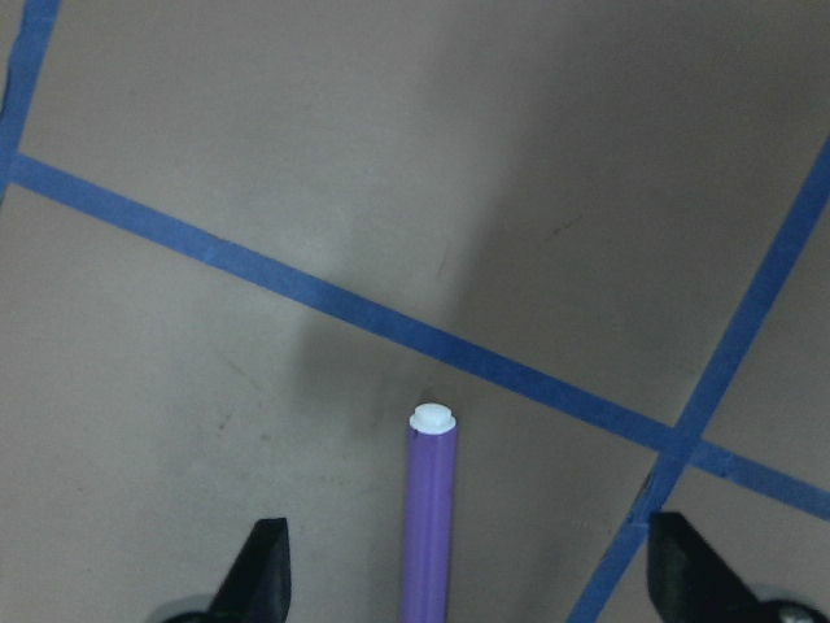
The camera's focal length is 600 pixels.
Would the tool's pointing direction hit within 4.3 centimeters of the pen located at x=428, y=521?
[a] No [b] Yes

b

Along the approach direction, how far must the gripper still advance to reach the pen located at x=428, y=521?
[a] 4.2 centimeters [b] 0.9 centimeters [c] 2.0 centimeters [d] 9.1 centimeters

a

